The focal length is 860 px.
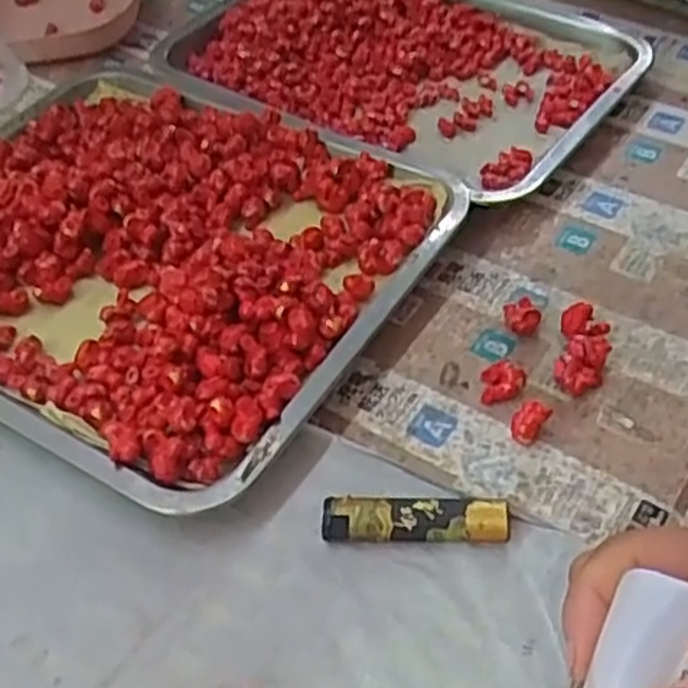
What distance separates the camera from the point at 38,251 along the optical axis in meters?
0.495

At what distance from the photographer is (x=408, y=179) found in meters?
0.512

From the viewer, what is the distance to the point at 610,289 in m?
0.467

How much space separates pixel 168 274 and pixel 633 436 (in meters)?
0.258

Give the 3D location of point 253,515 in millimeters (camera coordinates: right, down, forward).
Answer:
(-41, 78, 391)

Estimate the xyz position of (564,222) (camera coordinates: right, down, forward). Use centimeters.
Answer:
(13.0, -7.1, 50.5)

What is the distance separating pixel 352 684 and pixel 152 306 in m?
0.228

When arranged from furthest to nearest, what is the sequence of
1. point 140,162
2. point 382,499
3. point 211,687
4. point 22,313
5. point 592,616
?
1. point 140,162
2. point 22,313
3. point 382,499
4. point 211,687
5. point 592,616

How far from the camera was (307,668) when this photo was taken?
1.117 feet

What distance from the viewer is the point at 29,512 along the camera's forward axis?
399 mm

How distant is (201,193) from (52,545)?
0.228 meters

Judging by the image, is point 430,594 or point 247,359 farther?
point 247,359

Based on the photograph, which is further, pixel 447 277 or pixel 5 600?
pixel 447 277

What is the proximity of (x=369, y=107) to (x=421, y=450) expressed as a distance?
0.281m

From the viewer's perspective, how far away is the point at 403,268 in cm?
46.3

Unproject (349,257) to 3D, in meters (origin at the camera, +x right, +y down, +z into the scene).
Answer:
(0.003, -0.049, 0.487)

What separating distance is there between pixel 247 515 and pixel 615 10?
1.549ft

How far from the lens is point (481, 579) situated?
361 millimetres

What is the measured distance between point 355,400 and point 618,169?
23.9cm

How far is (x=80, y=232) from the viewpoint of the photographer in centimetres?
49.4

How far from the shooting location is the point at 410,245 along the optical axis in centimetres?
48.2

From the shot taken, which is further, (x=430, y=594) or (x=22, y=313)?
(x=22, y=313)

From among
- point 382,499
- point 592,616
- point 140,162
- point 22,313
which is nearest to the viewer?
point 592,616
